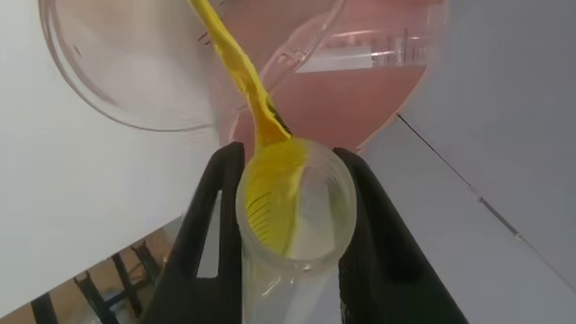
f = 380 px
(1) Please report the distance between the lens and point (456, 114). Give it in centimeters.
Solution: Point (456, 114) sits about 36.2 cm away.
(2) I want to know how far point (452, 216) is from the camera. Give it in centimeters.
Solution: Looks like 39.8 cm.
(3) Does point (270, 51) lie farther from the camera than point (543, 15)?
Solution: Nope
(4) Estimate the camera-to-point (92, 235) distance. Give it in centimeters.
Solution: Roughly 31.0 cm.
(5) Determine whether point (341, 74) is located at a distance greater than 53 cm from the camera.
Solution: Nope
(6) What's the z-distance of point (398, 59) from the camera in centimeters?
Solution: It's 23.3 cm away.
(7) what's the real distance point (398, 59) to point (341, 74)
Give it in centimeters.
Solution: About 6.1 cm apart.
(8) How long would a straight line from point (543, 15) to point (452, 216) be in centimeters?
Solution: Best guess: 20.6 cm.
